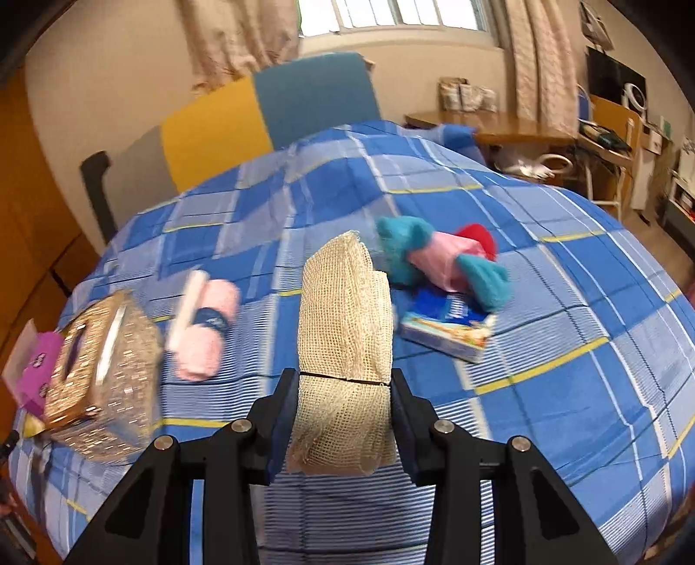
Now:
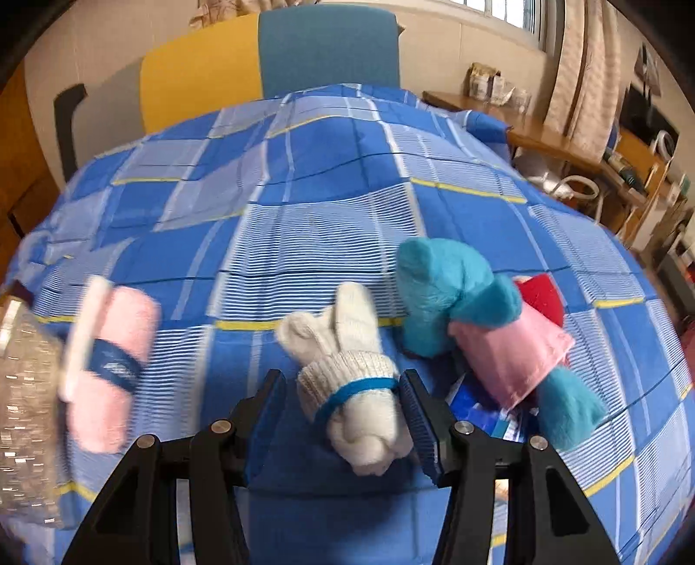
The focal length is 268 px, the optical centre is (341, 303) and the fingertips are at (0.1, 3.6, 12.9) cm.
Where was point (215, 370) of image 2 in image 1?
[281, 316]
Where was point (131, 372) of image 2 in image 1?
[225, 324]
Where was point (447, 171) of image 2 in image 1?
[417, 180]
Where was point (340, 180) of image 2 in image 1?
[343, 202]
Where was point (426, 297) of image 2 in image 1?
[392, 245]
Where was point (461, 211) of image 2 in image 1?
[427, 204]
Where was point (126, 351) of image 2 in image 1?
[220, 312]
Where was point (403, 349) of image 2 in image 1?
[393, 284]
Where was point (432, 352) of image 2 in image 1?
[407, 278]
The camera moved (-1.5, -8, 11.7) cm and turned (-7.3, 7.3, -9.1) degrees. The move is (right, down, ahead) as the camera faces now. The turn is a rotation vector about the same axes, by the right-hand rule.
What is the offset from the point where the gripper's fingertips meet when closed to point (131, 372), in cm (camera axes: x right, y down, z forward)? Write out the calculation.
Match in image 1: (225, 324)
Lens distortion: too large to triangulate
Estimated depth ≈ 14.0 cm
Right of the camera ≈ -14.7 cm
Down from the camera ≈ 4.8 cm
From the fingertips = (right, down, depth) − fingertips = (-14.7, 4.8, 14.0) − (0.1, 3.6, 12.9) = (-14.8, 1.2, 1.1) cm
If I closed now, would that point be between the fingertips? no
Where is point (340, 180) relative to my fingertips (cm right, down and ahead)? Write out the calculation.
Match in image 1: (343, 202)
Lens distortion: too large to triangulate
Estimated depth ≈ 28.1 cm
Right of the camera ≈ -0.1 cm
Down from the camera ≈ -14.0 cm
From the fingertips = (right, down, depth) − fingertips = (-0.1, -14.0, 28.1) − (0.1, 3.6, 12.9) = (-0.2, -17.6, 15.2) cm
If I closed now, would that point be between the fingertips? no
